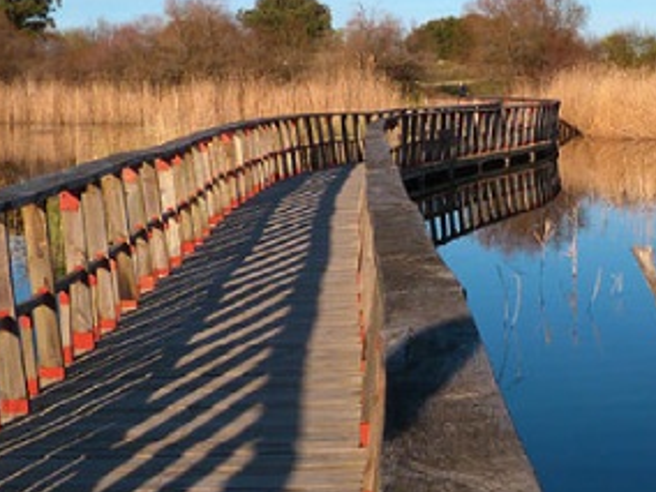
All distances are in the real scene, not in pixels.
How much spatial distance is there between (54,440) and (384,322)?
2.87m

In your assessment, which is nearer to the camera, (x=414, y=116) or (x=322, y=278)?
(x=322, y=278)

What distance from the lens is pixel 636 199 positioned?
20.7 metres

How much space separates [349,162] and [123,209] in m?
16.5

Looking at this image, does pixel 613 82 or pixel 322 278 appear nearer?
pixel 322 278

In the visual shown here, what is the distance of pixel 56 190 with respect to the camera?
6.04 meters

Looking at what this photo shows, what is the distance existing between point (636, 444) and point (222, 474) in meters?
4.54

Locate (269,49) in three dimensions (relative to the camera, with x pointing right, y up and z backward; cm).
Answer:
(-193, 651, -4482)

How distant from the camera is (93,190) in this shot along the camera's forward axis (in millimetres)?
7418

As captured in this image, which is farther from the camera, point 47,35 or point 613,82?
point 47,35

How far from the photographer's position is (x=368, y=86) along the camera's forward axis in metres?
31.7

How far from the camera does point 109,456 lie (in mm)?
5209

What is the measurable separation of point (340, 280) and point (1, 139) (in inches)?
962

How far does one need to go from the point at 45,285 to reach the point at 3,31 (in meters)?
51.9

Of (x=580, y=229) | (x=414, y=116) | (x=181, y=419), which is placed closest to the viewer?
(x=181, y=419)

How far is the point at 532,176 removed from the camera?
89.2ft

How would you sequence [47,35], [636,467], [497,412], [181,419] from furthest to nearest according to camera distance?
[47,35], [636,467], [181,419], [497,412]

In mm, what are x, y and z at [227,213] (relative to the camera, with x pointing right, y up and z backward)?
(-1057, 351, -14625)

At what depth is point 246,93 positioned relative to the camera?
28810 millimetres

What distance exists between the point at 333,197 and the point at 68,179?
1019cm

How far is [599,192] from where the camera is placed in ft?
73.5

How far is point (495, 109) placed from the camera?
29169mm

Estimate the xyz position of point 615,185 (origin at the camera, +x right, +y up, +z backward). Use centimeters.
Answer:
(502, 104, -2310)
